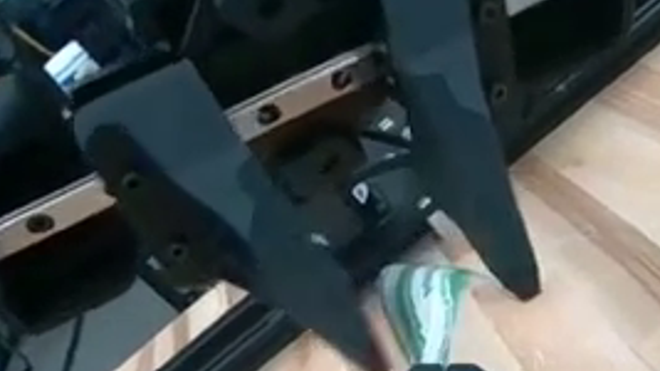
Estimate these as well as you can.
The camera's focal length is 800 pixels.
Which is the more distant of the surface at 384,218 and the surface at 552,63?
The surface at 384,218.
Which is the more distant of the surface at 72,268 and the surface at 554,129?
The surface at 554,129.
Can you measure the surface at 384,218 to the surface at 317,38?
Around 13.8 inches.
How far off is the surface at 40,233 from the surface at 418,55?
Around 3.8 inches.
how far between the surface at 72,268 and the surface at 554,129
Around 15.4 inches.
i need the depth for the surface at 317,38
Around 7.7 inches.
